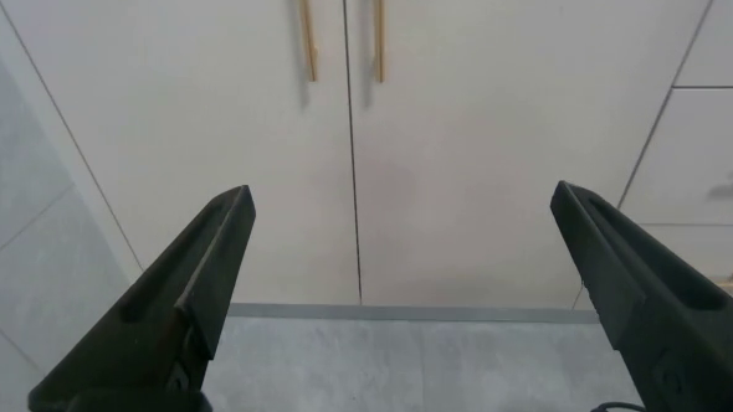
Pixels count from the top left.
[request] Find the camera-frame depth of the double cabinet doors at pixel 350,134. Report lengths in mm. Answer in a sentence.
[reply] The camera is 559 mm from the double cabinet doors at pixel 350,134.
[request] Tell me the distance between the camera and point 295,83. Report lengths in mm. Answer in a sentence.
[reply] I'd estimate 519 mm.
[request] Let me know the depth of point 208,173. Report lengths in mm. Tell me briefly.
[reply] About 609 mm from the camera.
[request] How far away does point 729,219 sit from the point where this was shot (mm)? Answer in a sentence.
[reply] It's roughly 616 mm from the lens.
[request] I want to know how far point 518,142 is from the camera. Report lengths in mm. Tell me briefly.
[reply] Estimated at 552 mm.
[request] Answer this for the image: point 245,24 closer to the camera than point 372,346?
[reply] Yes
